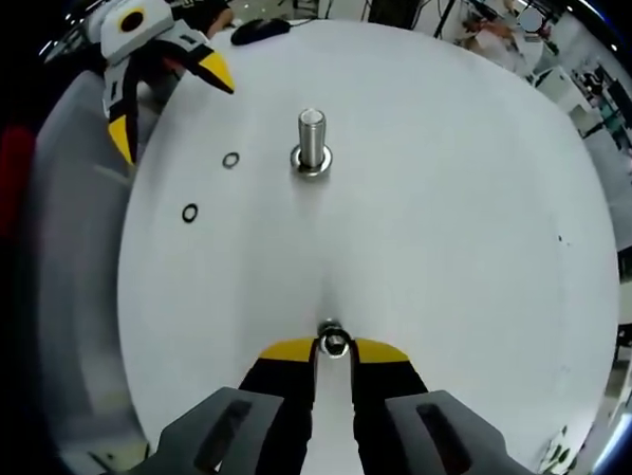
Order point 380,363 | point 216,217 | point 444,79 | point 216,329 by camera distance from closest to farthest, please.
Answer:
point 380,363 < point 216,329 < point 216,217 < point 444,79

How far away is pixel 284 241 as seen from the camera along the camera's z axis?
0.609 ft

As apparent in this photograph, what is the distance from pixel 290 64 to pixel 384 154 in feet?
0.661

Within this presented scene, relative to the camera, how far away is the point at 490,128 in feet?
0.754

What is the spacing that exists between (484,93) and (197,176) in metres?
0.470

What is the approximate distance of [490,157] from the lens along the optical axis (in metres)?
0.215

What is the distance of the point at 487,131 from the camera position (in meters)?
0.227

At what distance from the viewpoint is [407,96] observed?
23.4cm

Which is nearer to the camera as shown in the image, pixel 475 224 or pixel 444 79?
pixel 475 224

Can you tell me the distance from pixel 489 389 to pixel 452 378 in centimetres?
6.9

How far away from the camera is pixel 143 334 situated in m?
0.162

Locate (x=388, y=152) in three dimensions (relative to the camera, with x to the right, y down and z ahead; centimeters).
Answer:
(7.3, -8.7, 20.9)

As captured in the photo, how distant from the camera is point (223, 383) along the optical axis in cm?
15.4

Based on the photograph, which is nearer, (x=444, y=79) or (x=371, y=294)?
(x=371, y=294)

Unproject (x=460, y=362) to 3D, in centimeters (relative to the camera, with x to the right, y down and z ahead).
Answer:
(13.7, 11.9, 15.7)

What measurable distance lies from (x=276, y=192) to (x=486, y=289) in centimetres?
22.9

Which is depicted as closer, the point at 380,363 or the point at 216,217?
the point at 380,363

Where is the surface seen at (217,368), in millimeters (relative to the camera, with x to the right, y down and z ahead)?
(-87, 113, 158)

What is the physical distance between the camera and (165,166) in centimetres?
20.7

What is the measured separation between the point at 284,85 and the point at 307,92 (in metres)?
0.034

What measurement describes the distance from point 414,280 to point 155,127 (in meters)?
0.367

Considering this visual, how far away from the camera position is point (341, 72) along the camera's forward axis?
0.799ft

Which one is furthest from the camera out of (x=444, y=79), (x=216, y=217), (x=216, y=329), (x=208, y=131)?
(x=444, y=79)
